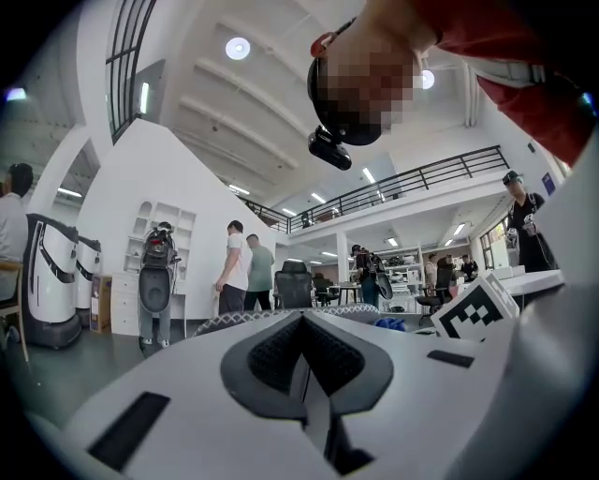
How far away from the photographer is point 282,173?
5.909 meters

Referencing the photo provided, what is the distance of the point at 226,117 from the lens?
11.142ft

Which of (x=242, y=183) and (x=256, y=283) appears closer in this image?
(x=256, y=283)

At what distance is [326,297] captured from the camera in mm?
3523

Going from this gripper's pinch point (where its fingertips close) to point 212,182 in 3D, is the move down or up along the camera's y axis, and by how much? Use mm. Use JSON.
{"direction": "up", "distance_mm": 1211}

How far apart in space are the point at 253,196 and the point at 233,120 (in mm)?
3889

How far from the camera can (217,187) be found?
8.068ft

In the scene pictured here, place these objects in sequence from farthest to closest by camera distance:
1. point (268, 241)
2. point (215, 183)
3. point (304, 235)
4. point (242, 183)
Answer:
point (242, 183)
point (304, 235)
point (268, 241)
point (215, 183)

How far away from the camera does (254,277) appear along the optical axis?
2151 millimetres

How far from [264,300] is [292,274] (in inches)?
37.85

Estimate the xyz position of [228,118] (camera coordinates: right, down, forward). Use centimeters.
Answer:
(-231.1, -399.2, 344.7)

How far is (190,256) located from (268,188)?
572.2 cm

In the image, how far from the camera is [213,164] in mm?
5041

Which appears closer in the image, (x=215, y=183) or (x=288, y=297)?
(x=288, y=297)

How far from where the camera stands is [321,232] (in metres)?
4.573

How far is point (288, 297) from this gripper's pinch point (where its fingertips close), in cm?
170.9

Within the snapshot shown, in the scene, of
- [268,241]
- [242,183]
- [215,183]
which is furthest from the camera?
[242,183]

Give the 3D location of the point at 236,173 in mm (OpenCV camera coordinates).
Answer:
(-2864, -3039, 5701)

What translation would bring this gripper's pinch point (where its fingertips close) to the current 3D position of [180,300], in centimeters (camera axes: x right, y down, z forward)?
(-185.9, 85.9, 159.6)

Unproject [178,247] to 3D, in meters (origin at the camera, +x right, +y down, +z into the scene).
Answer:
(-1.862, 0.086, 1.774)

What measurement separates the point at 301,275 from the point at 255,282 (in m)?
0.803

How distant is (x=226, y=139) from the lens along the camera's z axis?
4087mm

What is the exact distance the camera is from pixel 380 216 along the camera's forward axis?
3404mm

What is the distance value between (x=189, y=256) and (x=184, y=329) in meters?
1.090

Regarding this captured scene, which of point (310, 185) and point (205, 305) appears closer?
point (205, 305)

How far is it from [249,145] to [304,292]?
5336 millimetres

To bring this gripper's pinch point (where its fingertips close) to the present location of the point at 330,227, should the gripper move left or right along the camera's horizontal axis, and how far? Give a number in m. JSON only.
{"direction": "right", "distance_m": 0.954}
